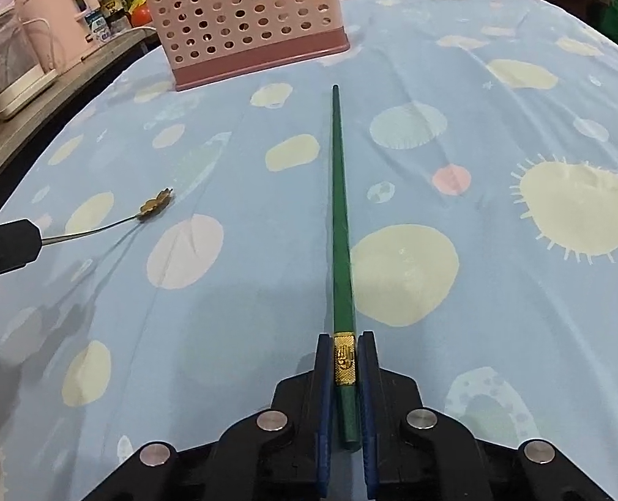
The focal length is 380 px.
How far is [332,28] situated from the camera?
1.034 feet

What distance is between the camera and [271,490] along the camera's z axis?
63 millimetres

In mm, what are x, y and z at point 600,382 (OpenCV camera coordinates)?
(96, 45, 93)

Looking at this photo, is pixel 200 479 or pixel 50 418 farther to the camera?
pixel 50 418

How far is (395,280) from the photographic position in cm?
14.3

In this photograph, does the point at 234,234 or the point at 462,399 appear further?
the point at 234,234

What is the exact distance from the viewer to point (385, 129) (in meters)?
0.21

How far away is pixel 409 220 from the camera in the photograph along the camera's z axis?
0.16 metres

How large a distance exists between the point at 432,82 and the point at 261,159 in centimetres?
13.0

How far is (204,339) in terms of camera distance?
0.15 m

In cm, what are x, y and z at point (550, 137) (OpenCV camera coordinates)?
(13.3, -6.4, 17.3)

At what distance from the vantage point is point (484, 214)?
153 millimetres

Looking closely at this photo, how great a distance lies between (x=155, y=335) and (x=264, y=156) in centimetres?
12.3

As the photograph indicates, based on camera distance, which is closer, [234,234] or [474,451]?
[474,451]

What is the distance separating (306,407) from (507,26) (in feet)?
1.34

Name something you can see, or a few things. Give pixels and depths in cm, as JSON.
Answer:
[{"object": "rack", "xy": [246, 7], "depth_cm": 29.3}, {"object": "chopstick", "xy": [339, 222], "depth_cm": 16.6}]

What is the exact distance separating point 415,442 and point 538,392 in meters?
0.06

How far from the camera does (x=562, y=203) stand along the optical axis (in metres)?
0.14
